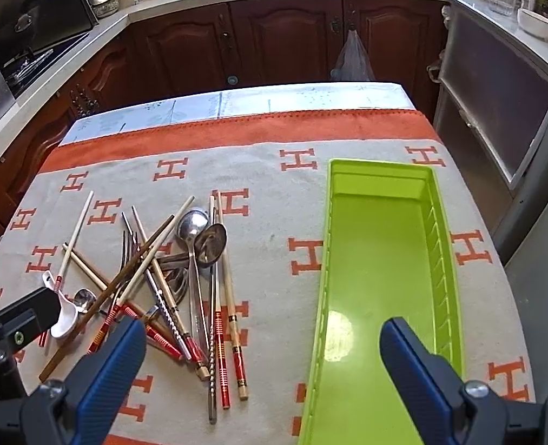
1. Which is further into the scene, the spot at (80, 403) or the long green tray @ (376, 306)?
The long green tray @ (376, 306), by depth.
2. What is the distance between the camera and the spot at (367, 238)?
33.4cm.
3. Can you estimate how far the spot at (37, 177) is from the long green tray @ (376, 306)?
Close to 58.3cm.
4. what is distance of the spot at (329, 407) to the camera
The spot at (329, 407) sits about 23.3cm away.
